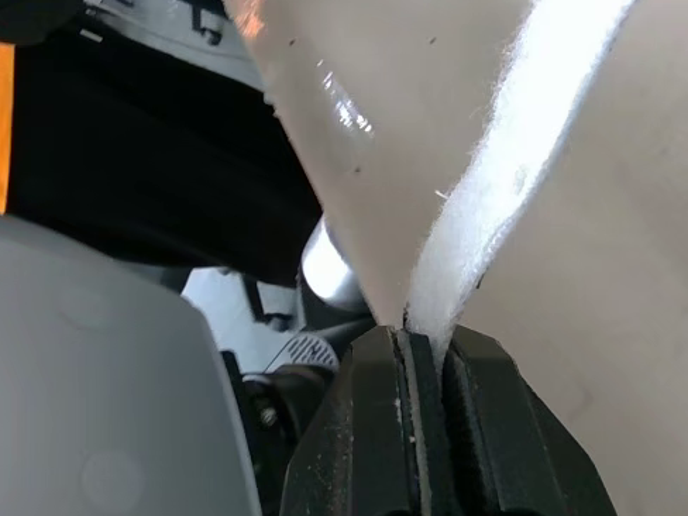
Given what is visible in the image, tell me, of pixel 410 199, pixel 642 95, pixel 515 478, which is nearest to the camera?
pixel 515 478

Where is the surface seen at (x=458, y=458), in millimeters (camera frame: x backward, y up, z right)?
(-63, -23, 13)

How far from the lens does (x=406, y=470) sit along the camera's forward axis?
0.06 meters

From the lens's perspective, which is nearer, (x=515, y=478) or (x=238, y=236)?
(x=515, y=478)

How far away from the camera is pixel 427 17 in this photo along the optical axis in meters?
0.17

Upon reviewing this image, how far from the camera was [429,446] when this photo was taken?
0.06 meters

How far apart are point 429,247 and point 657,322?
57 mm

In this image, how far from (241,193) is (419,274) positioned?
0.75m

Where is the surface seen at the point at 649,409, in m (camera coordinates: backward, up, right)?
(-0.106, -0.030, 0.061)

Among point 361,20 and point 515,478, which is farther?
point 361,20

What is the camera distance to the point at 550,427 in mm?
64

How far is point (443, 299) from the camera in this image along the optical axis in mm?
81

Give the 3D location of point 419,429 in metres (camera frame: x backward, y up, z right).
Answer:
(-0.064, -0.020, 0.009)

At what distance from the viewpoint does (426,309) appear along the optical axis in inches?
3.25

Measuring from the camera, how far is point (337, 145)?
193 millimetres

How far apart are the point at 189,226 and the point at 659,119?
742 millimetres

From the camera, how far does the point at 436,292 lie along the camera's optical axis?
82 mm

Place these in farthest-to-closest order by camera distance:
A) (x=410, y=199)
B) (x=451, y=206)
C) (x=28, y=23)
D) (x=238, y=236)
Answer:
(x=238, y=236), (x=28, y=23), (x=410, y=199), (x=451, y=206)

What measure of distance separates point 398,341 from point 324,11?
166 millimetres

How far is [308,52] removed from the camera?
21.3 cm

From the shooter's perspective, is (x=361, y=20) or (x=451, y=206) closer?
(x=451, y=206)

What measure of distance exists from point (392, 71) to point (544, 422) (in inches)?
5.39
